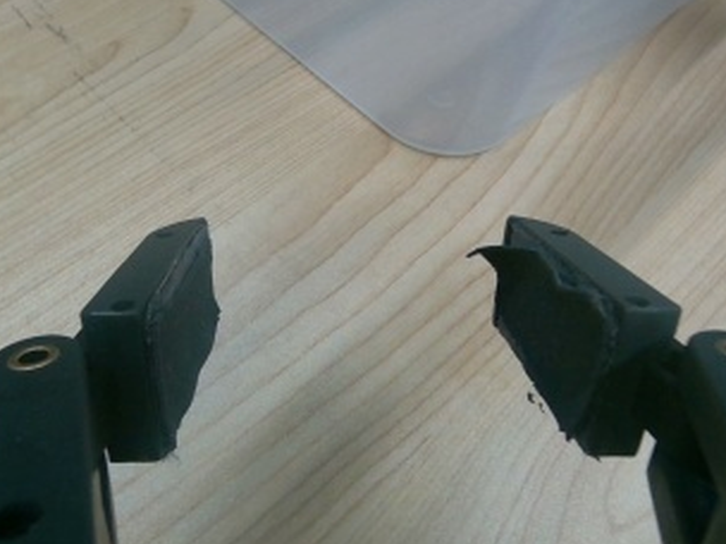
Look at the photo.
What distance separates pixel (302, 516) from the camera in cm?
Roughly 12.4 cm
Depth-wise, which is further back, pixel (395, 423) or pixel (428, 266)?
Pixel (428, 266)
How far back from the lens is pixel (700, 163) in cm?
Roughly 19.4 cm
